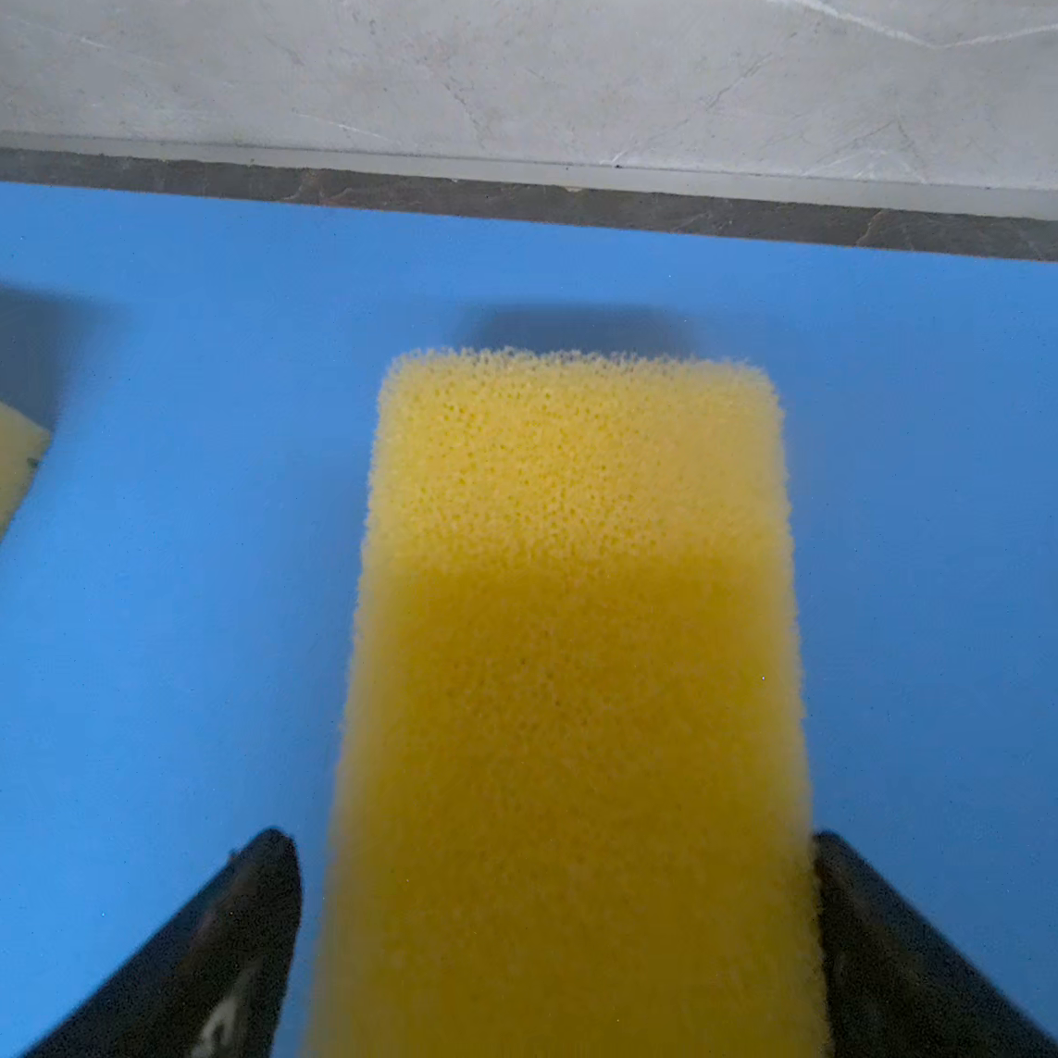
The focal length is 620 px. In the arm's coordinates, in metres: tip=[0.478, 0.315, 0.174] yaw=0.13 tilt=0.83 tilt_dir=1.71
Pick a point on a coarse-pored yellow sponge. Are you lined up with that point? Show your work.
Coarse-pored yellow sponge: pixel (576, 667)
Spot straight below the gripper: (543, 858)
Error right in the image ≈ 0.005 m
Error up in the image ≈ 0.026 m
Image right, in the arm's axes = (cos(yaw), sin(yaw)) = (cos(0.13), sin(0.13)) = (0.992, 0.130)
Image up, in the arm's axes = (-sin(yaw), cos(yaw)) = (-0.130, 0.992)
Move = error right × image right + error up × image up = 0.005 × (0.992, 0.130) + 0.026 × (-0.130, 0.992) = (0.002, 0.026) m
Goal = tip + move = (0.478, 0.315) + (0.002, 0.026) = (0.480, 0.341) m
Distance to move = √(0.002² + 0.026²) = 0.026 m
Lined up (within 0.02 m)? 0.026 ≥ 0.02, so no
